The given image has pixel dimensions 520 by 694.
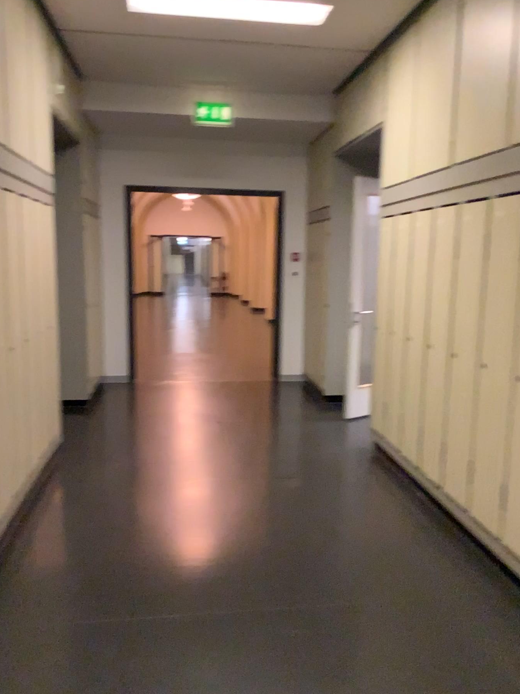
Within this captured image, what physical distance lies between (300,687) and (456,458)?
1564 millimetres

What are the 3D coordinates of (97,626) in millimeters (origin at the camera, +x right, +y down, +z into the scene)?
(-639, 1100, 2414)

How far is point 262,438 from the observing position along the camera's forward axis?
196 inches

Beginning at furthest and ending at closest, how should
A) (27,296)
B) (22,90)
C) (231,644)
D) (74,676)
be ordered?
(27,296)
(22,90)
(231,644)
(74,676)

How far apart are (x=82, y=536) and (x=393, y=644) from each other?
1656 millimetres

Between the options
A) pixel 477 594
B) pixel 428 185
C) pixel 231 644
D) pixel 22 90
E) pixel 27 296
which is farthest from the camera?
pixel 428 185

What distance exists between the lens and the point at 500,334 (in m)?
2.81

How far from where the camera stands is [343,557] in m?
3.02

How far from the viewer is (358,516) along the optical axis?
138 inches

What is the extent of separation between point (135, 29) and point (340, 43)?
1.39 meters

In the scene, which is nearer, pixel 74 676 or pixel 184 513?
pixel 74 676

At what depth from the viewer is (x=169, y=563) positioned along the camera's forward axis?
2927 mm

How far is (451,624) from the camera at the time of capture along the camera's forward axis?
248cm

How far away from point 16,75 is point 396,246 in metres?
2.37

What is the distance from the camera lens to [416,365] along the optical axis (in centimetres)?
372

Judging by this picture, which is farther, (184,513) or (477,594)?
(184,513)

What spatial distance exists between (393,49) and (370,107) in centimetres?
43

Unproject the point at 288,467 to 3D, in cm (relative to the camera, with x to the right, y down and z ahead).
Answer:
(20, 85, 431)

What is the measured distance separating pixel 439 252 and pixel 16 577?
108 inches

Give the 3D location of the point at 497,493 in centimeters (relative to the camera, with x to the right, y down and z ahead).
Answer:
(110, 68, 284)

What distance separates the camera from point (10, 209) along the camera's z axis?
10.4ft

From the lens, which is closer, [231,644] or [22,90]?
[231,644]

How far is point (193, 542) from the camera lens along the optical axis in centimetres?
314
